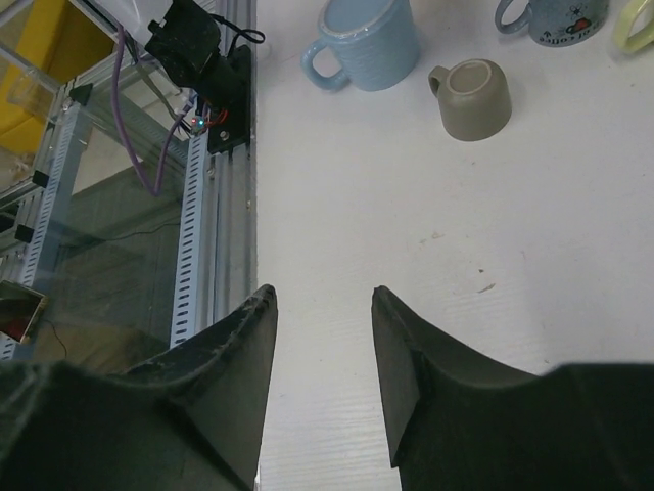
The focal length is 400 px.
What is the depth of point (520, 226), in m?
0.342
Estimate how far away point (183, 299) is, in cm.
49.3
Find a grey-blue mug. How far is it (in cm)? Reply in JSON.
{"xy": [559, 23], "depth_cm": 37.0}
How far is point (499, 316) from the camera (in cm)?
32.3
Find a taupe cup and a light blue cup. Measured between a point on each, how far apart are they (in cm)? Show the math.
Taupe cup: at (471, 91), depth ≈ 35.4 cm
Light blue cup: at (371, 36), depth ≈ 40.4 cm
Gap across the image ≈ 11.4 cm
Depth gap = 40.4 − 35.4 = 5.0 cm
Distance = √(gap across the image² + depth gap²) = √(11.4² + 5.0²) = 12.4 cm
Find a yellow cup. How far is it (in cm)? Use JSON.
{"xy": [627, 43], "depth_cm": 34.2}
